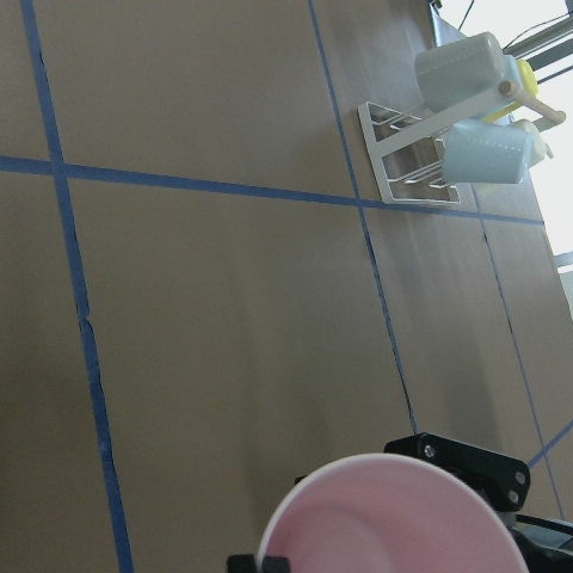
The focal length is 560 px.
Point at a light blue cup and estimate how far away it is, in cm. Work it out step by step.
Location: (482, 152)
Edges: (446, 150), (532, 152)
Size in pixels = √((532 − 446)² + (152 − 150)²) = 86 px
Physical size ≈ 10.3 cm
Depth = focal length × physical size ÷ size in pixels = 560 × 10.3 ÷ 86 = 67.1 cm
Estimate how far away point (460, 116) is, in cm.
62.7
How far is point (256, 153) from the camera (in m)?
0.53
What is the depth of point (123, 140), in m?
0.42
